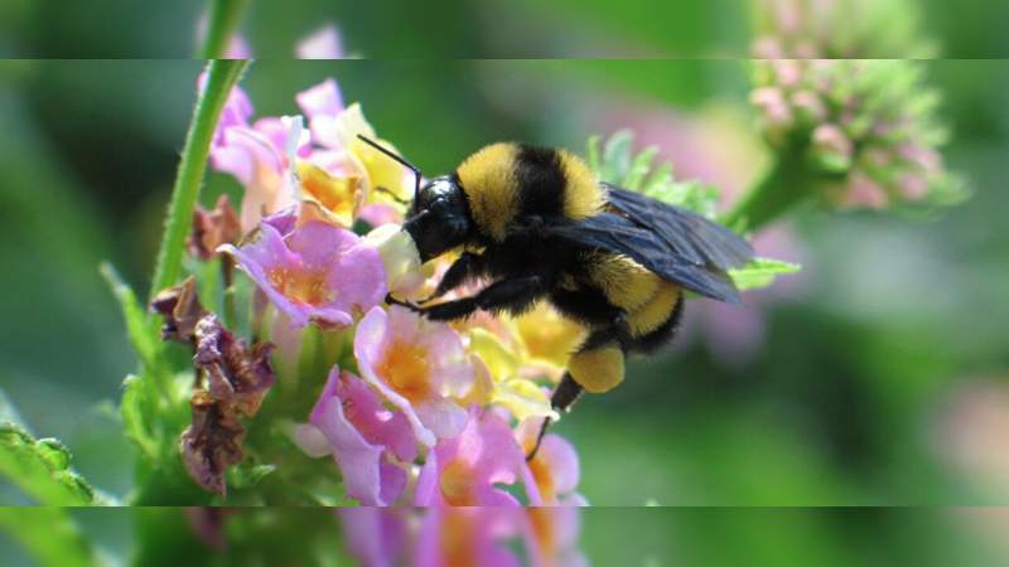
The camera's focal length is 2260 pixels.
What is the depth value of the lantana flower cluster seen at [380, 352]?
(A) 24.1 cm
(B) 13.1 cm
(B)
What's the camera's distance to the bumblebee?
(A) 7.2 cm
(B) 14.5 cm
(B)
